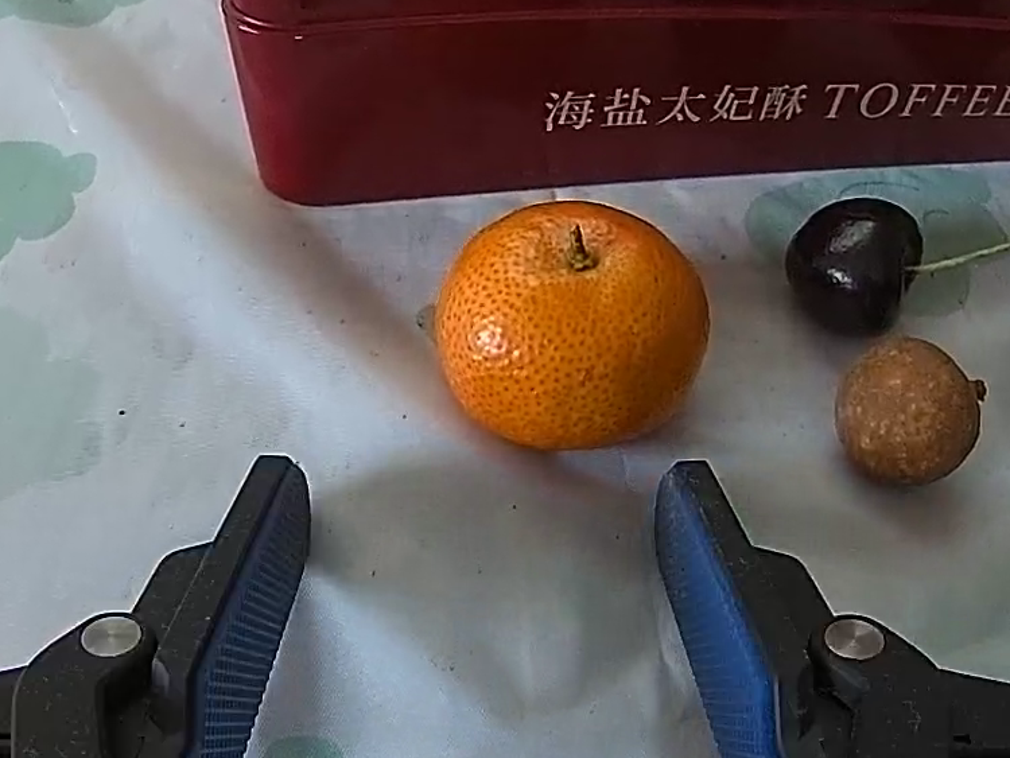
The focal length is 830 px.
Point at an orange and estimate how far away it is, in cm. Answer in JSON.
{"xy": [567, 306], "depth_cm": 11.5}
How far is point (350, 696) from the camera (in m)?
0.106
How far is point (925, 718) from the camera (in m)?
0.061
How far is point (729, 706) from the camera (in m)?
0.079
